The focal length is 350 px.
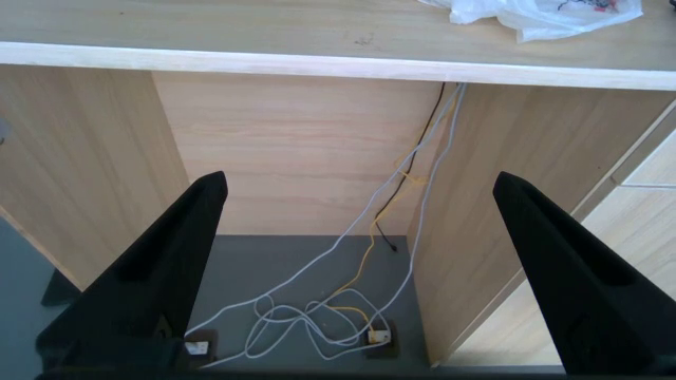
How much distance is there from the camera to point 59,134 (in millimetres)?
542

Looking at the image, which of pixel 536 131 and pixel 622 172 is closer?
pixel 622 172

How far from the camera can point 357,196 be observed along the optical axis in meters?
1.171

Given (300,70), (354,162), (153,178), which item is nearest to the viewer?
(300,70)

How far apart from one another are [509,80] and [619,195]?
28.3 centimetres

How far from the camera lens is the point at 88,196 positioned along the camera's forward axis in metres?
0.609

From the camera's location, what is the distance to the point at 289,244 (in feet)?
4.245

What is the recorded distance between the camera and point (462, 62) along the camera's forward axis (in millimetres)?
279

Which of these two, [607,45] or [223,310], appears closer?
[607,45]

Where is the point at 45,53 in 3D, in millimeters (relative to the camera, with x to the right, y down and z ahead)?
(-212, -102, 258)

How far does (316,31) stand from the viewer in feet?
1.025

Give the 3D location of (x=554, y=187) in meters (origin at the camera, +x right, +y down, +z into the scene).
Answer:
(0.331, -0.012, 0.556)

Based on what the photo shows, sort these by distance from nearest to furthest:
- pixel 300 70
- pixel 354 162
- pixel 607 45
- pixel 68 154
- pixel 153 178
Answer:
pixel 300 70 → pixel 607 45 → pixel 68 154 → pixel 153 178 → pixel 354 162

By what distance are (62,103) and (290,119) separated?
494 millimetres

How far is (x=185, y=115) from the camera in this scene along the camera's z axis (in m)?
0.920

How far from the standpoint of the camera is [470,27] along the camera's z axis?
335 mm

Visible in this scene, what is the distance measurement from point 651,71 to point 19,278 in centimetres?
152.4

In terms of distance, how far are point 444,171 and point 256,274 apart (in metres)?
0.700

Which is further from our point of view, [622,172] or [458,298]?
[458,298]

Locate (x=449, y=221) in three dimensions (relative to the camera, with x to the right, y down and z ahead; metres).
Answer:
(0.287, 0.069, 0.942)

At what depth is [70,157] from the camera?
562 mm

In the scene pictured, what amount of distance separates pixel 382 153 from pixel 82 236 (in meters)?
0.732

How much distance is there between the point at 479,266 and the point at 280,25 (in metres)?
0.668
